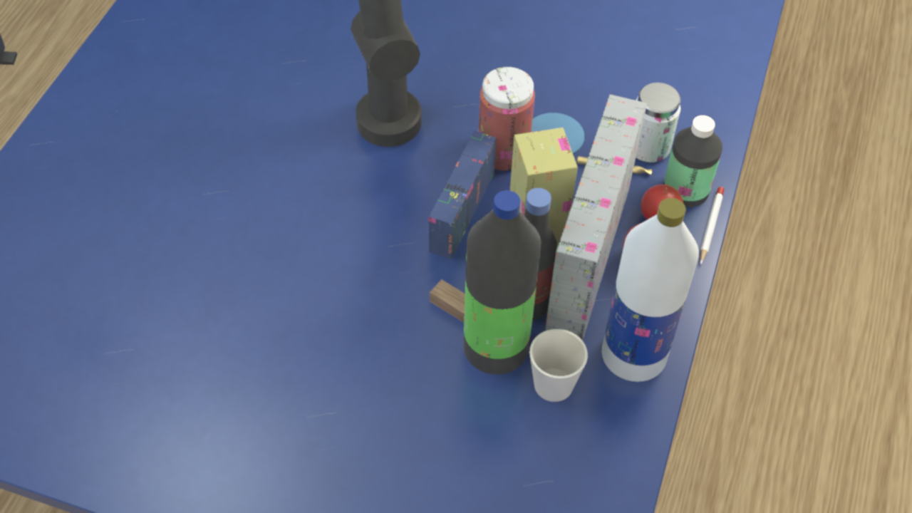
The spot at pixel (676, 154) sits 1.6 meters from the camera.
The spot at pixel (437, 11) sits 2.0 meters from the camera.
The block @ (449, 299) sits 1.6 meters from the camera.
